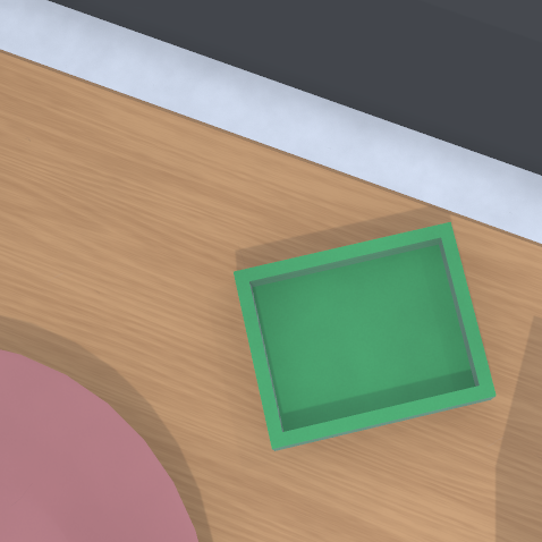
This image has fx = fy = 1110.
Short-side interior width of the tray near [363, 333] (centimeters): 6.1 centimeters
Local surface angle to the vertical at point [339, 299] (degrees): 90°
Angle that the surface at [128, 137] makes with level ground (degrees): 0°
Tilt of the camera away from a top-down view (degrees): 12°
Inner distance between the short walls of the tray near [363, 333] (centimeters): 7.9 centimeters
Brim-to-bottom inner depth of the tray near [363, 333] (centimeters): 1.2 centimeters
